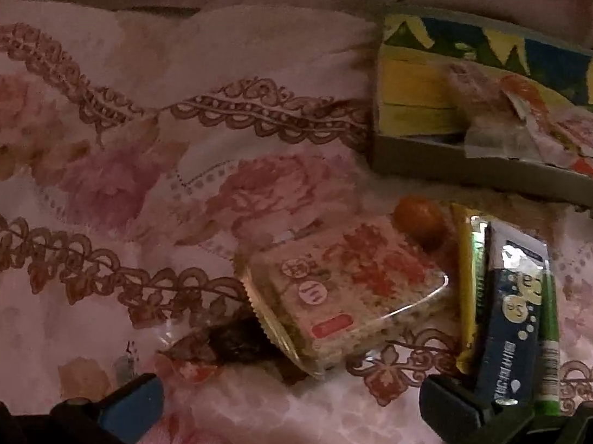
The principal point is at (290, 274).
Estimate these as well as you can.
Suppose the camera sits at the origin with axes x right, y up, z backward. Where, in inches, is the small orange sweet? (3.1, 1.6, -9.6)
